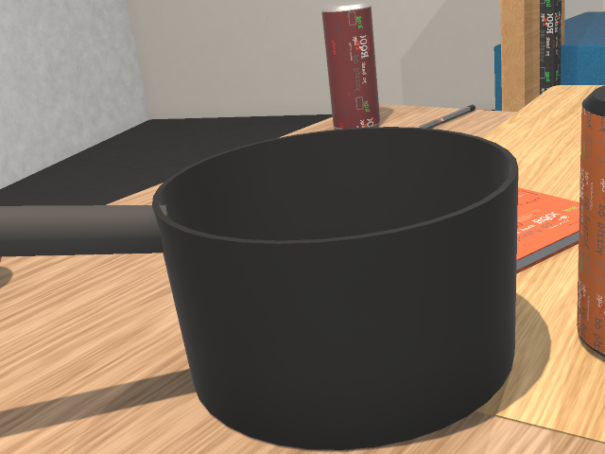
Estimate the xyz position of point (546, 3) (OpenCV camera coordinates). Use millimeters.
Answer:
(610, -558, 1813)

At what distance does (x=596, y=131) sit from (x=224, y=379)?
19.1 cm

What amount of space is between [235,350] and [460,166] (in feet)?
0.541

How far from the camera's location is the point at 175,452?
0.318 meters

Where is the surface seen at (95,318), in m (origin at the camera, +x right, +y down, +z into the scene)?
(-0.126, 0.056, 0.450)

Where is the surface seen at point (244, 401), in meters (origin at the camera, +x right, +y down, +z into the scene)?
(-0.025, 0.074, 0.313)

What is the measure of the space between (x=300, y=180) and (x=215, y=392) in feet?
0.490

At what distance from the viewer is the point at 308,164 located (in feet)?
1.406

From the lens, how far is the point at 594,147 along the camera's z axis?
0.312 metres

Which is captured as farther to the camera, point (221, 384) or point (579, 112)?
point (579, 112)

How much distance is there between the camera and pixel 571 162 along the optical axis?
2.036 ft

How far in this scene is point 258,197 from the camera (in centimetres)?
42.3

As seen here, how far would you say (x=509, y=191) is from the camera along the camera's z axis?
30.4 cm

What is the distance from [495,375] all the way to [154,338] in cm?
19.4

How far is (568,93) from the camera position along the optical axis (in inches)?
33.92

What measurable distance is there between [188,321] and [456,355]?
11.6 cm

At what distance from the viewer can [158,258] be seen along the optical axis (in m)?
0.528

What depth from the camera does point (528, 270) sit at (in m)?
0.438

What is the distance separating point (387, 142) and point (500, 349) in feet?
0.476
